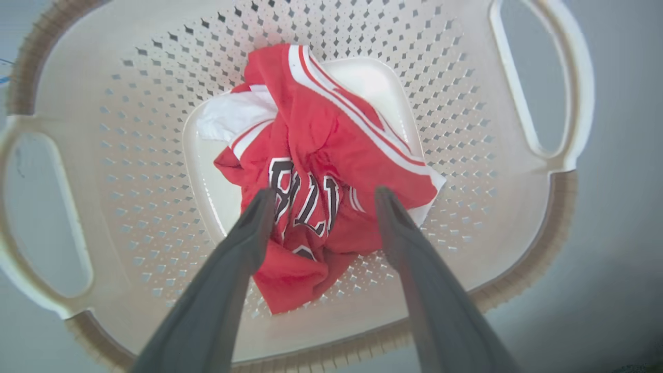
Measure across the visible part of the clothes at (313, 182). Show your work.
Actual size ≈ 20.0 cm
Edge pixels: (242, 83), (365, 255)
Size in the image = √((365 − 242)² + (255 − 83)²) = 211 px
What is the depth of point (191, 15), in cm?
17.4
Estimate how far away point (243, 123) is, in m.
0.21
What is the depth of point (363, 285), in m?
0.19
